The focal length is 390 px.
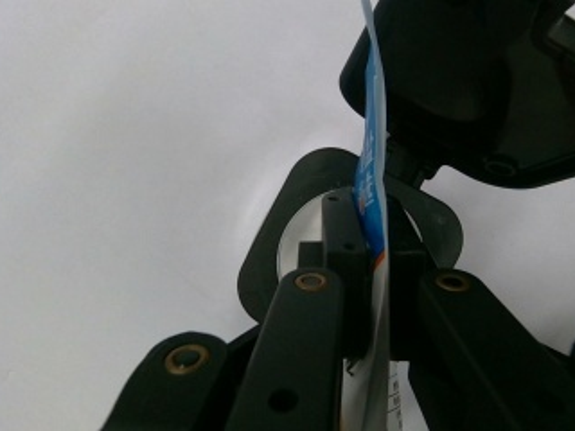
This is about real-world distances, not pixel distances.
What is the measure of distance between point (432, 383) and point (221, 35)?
0.683 ft

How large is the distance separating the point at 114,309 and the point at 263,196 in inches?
4.26

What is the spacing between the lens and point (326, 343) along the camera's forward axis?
0.06 meters

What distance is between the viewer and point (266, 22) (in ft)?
0.72

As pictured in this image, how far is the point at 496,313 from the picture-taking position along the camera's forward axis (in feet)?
0.21

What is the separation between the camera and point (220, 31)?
219 millimetres

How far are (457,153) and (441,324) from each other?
8.1 centimetres

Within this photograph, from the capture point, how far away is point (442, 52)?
0.299 feet

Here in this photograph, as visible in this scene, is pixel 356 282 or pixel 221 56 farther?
pixel 221 56

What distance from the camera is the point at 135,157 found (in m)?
0.23

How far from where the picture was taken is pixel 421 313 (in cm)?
7.3

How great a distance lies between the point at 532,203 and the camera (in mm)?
226

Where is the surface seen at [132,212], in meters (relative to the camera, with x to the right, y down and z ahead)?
(-0.087, -0.001, 0.228)

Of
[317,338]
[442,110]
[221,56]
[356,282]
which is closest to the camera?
[317,338]

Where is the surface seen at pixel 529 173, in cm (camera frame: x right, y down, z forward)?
(7.6, -1.3, 11.6)

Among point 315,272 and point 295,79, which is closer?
point 315,272

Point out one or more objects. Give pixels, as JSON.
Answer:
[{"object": "packet", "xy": [372, 169]}]

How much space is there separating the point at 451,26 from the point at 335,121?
5.56 inches
